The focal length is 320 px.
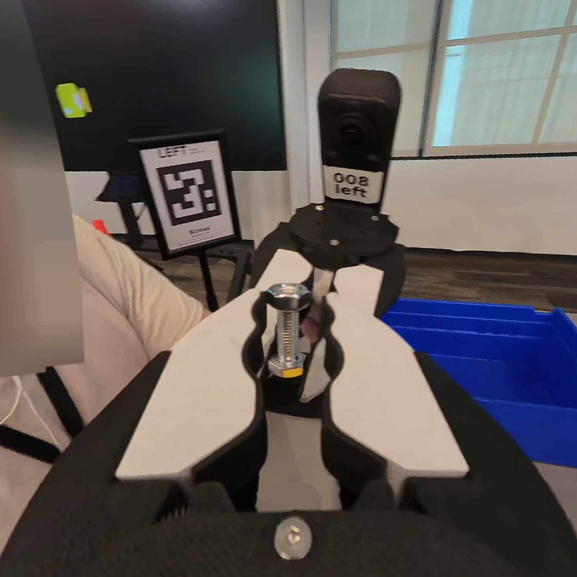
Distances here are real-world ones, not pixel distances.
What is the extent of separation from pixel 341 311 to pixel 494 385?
0.487 meters

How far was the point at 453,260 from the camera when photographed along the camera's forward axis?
2.675 metres

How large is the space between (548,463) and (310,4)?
9.782 feet

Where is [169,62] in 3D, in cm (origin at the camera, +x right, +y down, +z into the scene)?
(-47.9, -91.0, 141.4)

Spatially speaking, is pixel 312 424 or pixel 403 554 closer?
pixel 403 554

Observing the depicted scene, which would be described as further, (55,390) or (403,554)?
(55,390)

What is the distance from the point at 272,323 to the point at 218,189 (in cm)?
87.7

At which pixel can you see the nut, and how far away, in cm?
[285, 369], 14.7 cm

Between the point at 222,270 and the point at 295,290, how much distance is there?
2712mm

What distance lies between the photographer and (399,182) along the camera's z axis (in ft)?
8.788

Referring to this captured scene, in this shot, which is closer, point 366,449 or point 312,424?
point 366,449

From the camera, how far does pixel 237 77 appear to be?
52.94 inches

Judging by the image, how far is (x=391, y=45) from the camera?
2404mm

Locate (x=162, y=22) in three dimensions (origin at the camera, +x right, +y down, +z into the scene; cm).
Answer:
(-48.2, -101.6, 135.3)

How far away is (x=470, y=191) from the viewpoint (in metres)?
2.532

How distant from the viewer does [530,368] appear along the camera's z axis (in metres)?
0.499

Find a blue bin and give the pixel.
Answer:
(539,398)

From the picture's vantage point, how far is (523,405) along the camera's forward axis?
12.55 inches

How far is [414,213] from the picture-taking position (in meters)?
2.737
